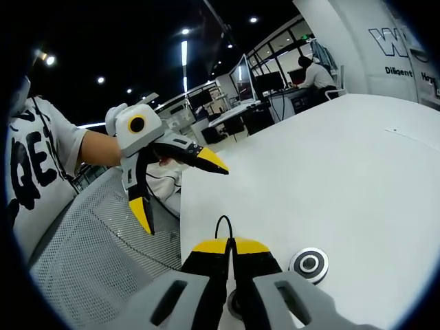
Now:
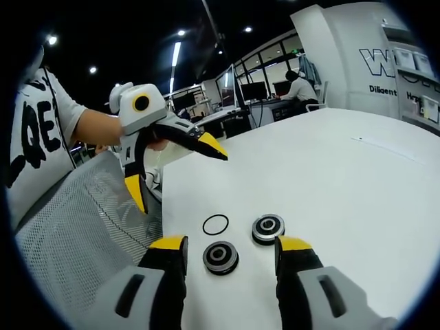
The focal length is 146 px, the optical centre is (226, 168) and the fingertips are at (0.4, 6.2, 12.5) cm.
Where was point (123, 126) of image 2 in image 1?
[122, 149]
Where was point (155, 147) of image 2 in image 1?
[160, 162]
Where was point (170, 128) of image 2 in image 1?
[168, 146]
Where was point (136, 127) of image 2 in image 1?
[135, 148]
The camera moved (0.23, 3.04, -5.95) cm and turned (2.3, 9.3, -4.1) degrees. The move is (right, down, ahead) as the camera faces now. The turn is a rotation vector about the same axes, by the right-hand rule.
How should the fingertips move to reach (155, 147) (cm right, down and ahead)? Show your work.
Same point in image 1: (160, 162)
Lens distortion: too large to triangulate
Depth ~ 23.6 cm
Right of the camera ~ -12.6 cm
Down from the camera ~ -3.7 cm
From the fingertips = (right, down, depth) - fingertips = (-12.6, -3.7, 23.6) - (0.4, 6.2, 12.5) = (-13.0, -9.9, 11.1) cm
Between the fingers? no
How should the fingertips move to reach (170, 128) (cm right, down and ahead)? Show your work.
Same point in image 1: (168, 146)
Lens distortion: too large to triangulate
Depth ~ 20.1 cm
Right of the camera ~ -8.5 cm
Down from the camera ~ -6.0 cm
From the fingertips = (right, down, depth) - fingertips = (-8.5, -6.0, 20.1) - (0.4, 6.2, 12.5) = (-8.9, -12.2, 7.6) cm
Between the fingers? no
